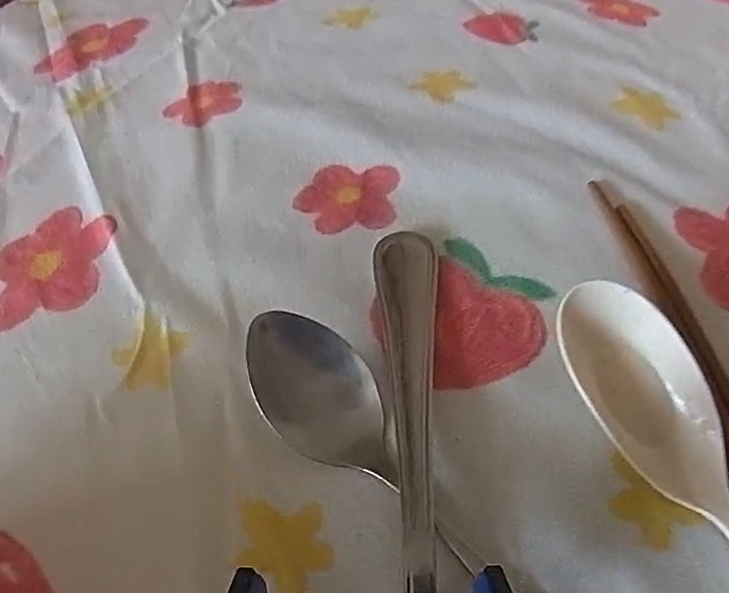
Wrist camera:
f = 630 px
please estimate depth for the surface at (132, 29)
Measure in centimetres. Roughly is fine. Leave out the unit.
33
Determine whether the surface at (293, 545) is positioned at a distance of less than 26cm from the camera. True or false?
True.
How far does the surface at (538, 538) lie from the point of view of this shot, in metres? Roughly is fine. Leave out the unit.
0.14
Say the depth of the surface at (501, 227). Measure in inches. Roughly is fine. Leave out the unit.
8
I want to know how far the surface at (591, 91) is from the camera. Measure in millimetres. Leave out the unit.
246
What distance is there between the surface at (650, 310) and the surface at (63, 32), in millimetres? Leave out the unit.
370
